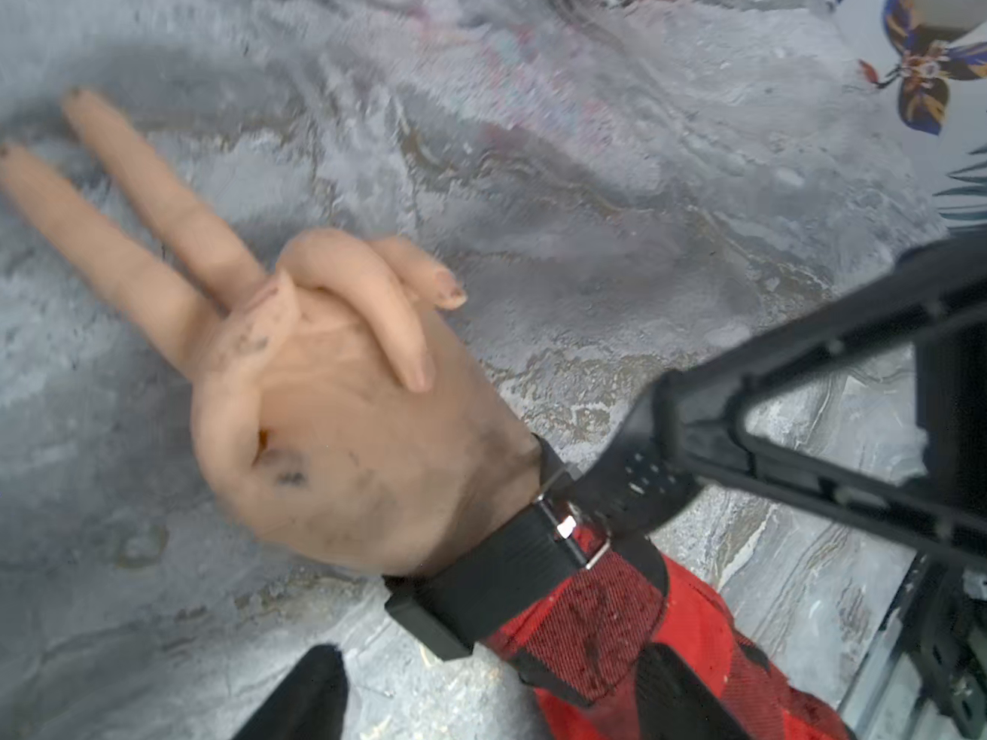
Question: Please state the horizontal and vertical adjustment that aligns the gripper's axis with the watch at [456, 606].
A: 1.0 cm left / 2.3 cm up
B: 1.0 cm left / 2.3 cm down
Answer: B

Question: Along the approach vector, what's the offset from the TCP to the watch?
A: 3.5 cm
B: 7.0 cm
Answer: A

